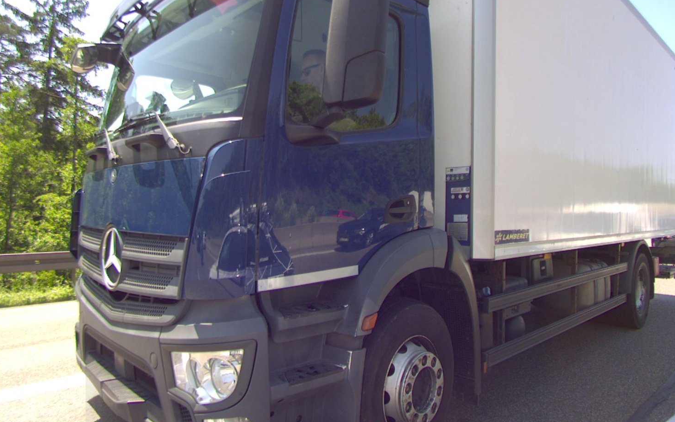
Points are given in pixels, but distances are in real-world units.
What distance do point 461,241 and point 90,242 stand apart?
2.69 metres

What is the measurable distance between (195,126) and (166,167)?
0.88 ft

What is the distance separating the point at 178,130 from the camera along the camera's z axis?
2.37m

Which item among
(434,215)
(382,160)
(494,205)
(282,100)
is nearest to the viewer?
(282,100)

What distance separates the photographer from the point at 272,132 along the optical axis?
210 cm

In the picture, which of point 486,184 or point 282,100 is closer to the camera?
point 282,100

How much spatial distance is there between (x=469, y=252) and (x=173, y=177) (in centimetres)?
200

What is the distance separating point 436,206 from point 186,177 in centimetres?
158

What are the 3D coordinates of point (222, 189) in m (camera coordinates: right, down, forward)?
(-0.53, -0.09, 2.07)

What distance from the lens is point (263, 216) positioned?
201 cm

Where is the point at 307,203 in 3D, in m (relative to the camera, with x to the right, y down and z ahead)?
(-0.15, -0.04, 2.21)

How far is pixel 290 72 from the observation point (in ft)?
6.80

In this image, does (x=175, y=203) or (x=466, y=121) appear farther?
(x=466, y=121)

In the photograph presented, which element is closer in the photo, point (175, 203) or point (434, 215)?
point (175, 203)

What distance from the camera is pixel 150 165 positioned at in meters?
2.54

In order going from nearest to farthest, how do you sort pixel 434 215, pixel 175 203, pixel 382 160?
pixel 175 203, pixel 382 160, pixel 434 215

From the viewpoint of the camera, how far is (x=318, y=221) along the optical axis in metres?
2.27

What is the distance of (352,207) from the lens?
2441mm

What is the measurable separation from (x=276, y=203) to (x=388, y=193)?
0.76 metres

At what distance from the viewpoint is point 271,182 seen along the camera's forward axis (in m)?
2.10

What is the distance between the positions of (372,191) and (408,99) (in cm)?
66

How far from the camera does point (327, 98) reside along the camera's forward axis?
2220mm

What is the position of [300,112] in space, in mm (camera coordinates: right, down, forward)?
(-179, -466, 2223)
